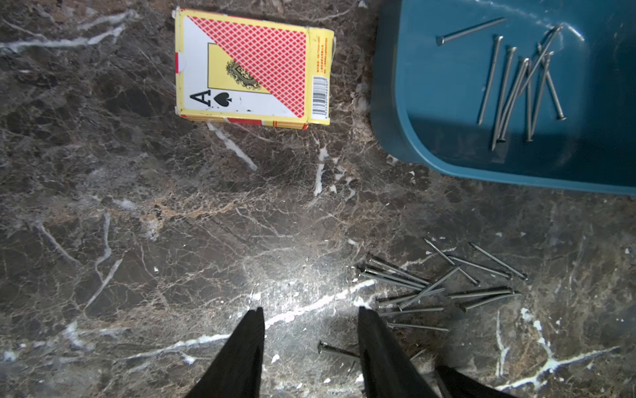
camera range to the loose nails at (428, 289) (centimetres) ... 21.5
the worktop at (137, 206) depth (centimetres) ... 17.0
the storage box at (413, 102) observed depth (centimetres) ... 19.6
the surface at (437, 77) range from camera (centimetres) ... 19.9
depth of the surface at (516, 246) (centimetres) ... 23.0
